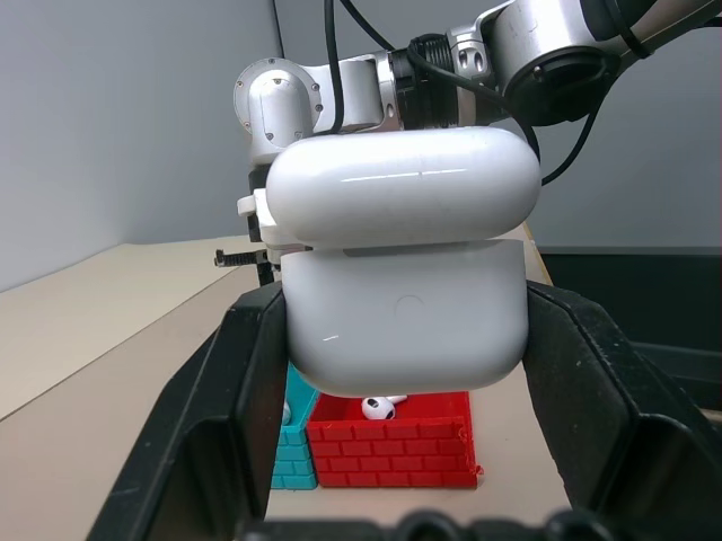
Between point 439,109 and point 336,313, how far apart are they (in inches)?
9.88

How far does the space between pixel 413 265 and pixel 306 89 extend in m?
0.227

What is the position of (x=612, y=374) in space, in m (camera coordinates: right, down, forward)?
(0.036, 0.015, 0.063)

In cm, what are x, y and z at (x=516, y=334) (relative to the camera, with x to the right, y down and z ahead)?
(3.0, 1.2, 8.5)

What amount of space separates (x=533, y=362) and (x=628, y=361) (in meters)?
0.025

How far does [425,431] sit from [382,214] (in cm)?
13.5

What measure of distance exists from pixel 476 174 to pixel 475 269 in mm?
20

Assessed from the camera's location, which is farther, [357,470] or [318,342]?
[357,470]

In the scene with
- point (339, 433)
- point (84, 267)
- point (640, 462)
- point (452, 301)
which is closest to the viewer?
point (640, 462)

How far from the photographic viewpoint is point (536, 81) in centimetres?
26.4

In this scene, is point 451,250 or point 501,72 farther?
point 501,72

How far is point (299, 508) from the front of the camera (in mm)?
198

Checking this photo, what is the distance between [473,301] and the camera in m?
0.086

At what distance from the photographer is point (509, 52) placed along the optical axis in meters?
0.271

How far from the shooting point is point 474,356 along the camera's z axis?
0.084 meters

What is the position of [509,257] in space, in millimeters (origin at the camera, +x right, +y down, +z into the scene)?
(29, -3, 86)

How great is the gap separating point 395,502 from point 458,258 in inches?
5.74

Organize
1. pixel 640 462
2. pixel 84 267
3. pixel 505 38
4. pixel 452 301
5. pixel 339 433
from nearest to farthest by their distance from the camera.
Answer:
1. pixel 640 462
2. pixel 452 301
3. pixel 339 433
4. pixel 505 38
5. pixel 84 267

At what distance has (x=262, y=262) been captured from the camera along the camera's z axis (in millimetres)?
298

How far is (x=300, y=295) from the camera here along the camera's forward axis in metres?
0.088

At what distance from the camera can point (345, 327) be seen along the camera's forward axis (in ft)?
0.287

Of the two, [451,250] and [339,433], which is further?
[339,433]

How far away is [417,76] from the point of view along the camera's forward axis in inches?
11.43
